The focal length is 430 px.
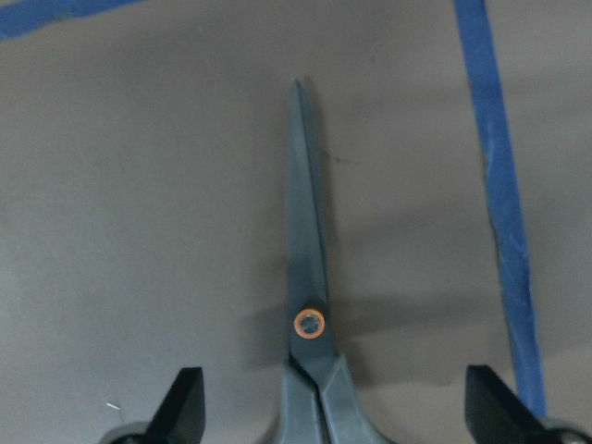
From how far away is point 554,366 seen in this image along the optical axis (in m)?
0.159

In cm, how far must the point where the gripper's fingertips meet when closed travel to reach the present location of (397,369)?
2.5

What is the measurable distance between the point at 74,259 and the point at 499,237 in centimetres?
15.2

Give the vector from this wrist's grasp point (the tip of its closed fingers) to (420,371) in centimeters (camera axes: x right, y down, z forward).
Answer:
(3.3, -0.2, 0.0)

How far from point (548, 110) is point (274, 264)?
10.7 centimetres

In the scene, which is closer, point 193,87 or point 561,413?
point 193,87

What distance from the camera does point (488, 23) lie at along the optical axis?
0.137 meters

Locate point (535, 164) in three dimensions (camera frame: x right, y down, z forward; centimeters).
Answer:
(8.0, -1.9, 14.5)

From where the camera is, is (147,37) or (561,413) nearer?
(147,37)

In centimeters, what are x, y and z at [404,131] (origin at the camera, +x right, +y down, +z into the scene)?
(3.5, -3.0, 14.4)

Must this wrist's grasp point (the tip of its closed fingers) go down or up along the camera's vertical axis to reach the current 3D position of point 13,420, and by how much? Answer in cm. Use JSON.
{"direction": "down", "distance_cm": 2.1}

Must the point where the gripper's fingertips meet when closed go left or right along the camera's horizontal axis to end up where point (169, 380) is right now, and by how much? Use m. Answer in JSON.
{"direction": "left", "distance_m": 0.062}

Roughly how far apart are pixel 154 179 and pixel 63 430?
108 millimetres

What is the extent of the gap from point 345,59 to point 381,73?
0.50 inches

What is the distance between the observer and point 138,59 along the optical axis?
0.141 metres

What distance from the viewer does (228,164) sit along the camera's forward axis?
147mm

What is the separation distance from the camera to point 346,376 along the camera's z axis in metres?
0.154

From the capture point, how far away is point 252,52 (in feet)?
0.460

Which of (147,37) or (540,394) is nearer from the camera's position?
(147,37)

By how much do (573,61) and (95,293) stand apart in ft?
0.601

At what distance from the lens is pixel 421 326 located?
15.7cm

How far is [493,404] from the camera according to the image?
0.125m

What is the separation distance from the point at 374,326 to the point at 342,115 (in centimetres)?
7.7

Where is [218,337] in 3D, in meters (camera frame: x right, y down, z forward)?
(-0.030, 0.043, 0.160)

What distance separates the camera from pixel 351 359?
0.160 m
